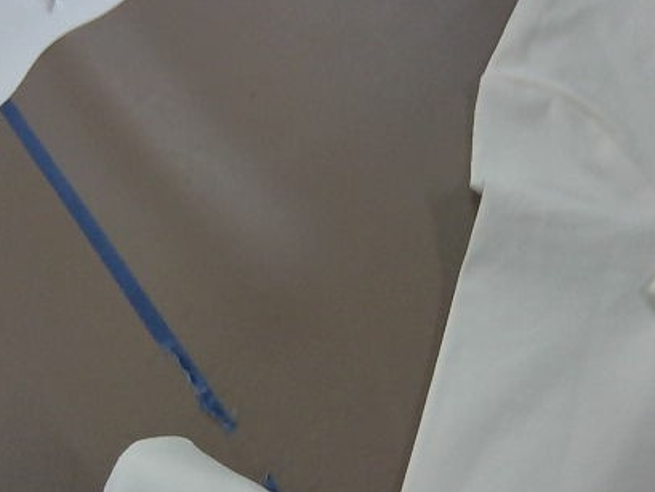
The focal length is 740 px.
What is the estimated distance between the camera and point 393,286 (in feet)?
1.196

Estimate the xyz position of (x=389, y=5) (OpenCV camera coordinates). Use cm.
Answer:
(3.5, -13.5, 42.0)

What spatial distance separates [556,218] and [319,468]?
0.159 m

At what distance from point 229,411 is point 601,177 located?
0.684 feet

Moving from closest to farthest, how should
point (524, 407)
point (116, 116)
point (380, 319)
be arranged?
point (524, 407) → point (380, 319) → point (116, 116)

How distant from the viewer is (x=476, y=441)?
0.333 m

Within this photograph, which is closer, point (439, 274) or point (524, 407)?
point (524, 407)

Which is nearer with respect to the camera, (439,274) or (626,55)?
(439,274)

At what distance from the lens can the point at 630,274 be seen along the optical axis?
1.142ft

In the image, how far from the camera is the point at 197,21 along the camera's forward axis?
17.05 inches

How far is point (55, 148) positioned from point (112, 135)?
0.035 meters

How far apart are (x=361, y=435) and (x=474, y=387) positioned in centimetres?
5.5

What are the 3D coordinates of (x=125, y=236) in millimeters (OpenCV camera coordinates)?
(-108, -5, 391)

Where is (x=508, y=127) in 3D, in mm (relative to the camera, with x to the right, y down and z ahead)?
(91, -60, 385)

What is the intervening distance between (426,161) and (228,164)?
0.105m

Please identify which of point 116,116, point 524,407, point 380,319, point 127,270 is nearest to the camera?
point 524,407

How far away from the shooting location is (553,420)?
0.331 meters

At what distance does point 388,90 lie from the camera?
0.402m

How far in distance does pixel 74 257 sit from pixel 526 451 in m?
0.242

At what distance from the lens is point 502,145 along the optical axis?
0.382 meters

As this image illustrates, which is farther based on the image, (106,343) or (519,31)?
(519,31)

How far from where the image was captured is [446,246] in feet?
1.208

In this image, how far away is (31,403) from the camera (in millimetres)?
366
